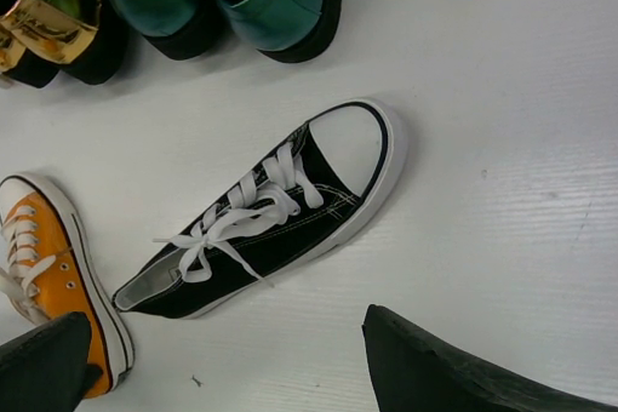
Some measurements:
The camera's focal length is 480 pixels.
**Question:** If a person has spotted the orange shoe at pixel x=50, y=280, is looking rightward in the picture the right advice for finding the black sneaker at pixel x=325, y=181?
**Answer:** Yes.

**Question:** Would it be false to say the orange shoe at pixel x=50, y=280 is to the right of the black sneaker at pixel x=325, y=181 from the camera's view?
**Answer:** Yes.

